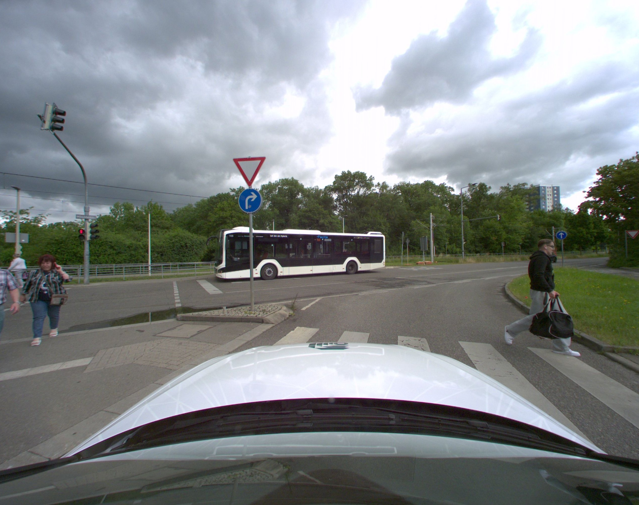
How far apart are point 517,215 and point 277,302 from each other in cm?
8055

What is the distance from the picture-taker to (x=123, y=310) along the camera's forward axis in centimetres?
685

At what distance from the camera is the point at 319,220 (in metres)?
43.3

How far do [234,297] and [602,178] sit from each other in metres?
45.1

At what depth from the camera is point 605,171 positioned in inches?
1117

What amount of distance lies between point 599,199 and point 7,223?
6873cm

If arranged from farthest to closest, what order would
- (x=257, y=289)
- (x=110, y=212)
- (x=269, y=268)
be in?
(x=110, y=212), (x=269, y=268), (x=257, y=289)

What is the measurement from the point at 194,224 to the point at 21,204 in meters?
61.6

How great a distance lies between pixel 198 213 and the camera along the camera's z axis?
65973 mm

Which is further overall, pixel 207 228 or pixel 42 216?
pixel 207 228

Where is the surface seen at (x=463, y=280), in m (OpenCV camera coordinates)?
(7.53, 1.45, 12.45)

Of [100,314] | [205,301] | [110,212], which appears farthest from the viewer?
[110,212]

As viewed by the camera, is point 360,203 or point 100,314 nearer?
point 100,314

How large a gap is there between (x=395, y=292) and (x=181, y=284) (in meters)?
10.5

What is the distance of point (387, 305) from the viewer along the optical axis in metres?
7.12

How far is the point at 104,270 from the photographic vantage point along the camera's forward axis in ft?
86.3

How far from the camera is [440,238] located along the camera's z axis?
66.1 m

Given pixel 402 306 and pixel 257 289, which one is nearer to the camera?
pixel 402 306

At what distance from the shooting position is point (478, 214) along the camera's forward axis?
78.3 m

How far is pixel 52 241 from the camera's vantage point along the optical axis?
944 inches

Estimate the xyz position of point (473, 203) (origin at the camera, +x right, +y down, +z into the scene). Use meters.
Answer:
(50.87, -15.94, 78.02)

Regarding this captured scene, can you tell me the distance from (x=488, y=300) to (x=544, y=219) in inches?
3896

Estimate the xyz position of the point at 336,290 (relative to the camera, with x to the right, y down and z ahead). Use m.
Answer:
(0.71, 1.50, 9.62)
